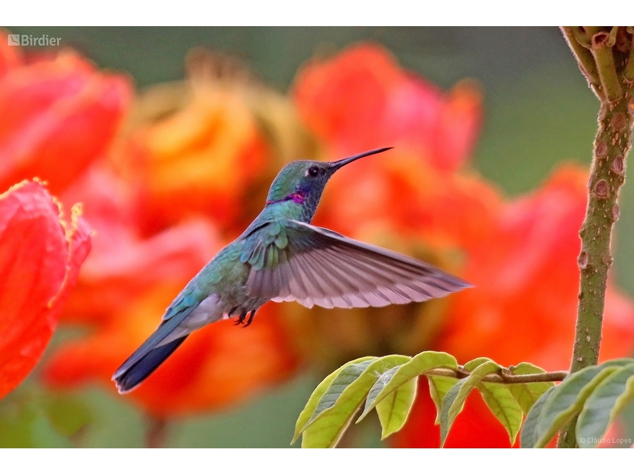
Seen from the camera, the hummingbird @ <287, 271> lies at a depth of 14.5 in.
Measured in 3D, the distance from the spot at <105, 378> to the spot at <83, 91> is 5.6 in.
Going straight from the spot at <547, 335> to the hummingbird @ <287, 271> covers 8.2 in.
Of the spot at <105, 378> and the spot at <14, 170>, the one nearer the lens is the spot at <14, 170>.
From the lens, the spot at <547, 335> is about 20.9 in away.
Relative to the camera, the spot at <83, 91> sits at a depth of 18.8 in.
